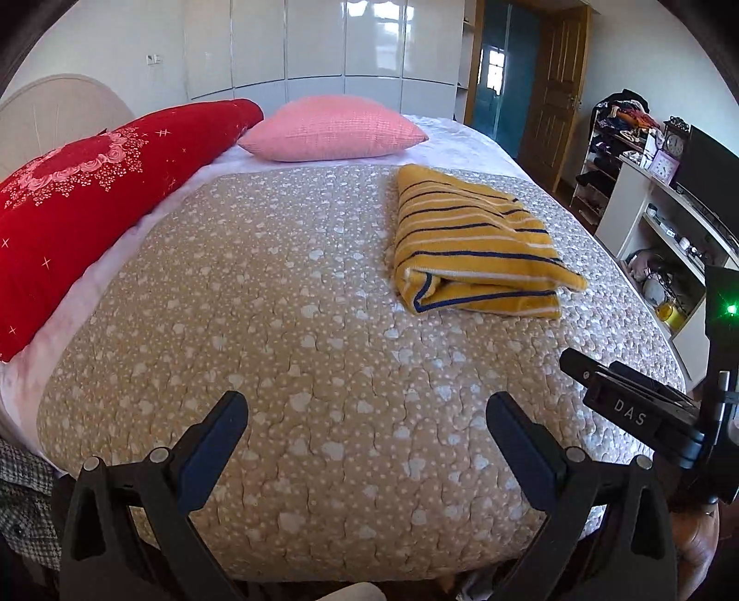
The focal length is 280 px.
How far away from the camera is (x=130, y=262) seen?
13.09 inches

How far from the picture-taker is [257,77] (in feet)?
4.896

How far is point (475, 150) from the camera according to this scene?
0.813 m

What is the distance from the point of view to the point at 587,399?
0.380 feet

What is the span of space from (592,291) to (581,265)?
0.065m

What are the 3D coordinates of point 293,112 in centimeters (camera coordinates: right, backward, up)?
(-16.8, -52.1, 45.1)

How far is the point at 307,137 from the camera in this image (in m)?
0.533

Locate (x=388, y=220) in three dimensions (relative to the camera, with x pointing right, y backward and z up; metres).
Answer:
(0.032, -0.403, 0.130)

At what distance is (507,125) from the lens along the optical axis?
8.400ft

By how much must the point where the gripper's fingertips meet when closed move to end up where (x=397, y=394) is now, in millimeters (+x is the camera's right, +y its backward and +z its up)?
(24, -84, -32)

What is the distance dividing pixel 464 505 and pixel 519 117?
3777 millimetres

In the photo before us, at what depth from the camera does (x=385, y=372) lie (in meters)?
0.229

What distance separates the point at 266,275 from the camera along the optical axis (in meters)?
0.317

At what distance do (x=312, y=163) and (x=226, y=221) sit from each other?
0.978 feet

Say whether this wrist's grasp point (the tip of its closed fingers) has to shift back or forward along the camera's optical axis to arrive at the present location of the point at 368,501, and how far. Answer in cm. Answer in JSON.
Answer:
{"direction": "forward", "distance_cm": 2.9}

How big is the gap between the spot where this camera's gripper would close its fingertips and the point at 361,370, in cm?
10.0

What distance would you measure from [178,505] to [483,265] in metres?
0.270

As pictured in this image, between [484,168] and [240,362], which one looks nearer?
[240,362]

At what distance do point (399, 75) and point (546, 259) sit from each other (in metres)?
2.156

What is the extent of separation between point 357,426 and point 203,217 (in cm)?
43.7

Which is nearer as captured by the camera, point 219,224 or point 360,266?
point 360,266

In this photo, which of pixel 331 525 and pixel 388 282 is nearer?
pixel 331 525

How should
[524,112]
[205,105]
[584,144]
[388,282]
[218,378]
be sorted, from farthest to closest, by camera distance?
1. [524,112]
2. [584,144]
3. [205,105]
4. [388,282]
5. [218,378]

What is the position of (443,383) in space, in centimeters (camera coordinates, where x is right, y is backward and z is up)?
(6.2, -22.0, -6.1)

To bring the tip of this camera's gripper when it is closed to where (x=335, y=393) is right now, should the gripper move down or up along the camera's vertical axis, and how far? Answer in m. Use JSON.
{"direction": "down", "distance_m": 0.031}

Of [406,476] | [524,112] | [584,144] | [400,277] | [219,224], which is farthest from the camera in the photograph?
[524,112]

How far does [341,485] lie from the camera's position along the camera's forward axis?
0.167 m
